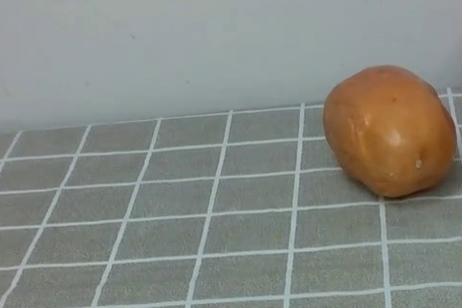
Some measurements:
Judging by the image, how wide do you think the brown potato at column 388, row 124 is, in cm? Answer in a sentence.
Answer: The width across the brown potato at column 388, row 124 works out to 6.0cm.
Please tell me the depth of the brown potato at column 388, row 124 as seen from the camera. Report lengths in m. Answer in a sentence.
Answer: The depth of the brown potato at column 388, row 124 is 0.428m.
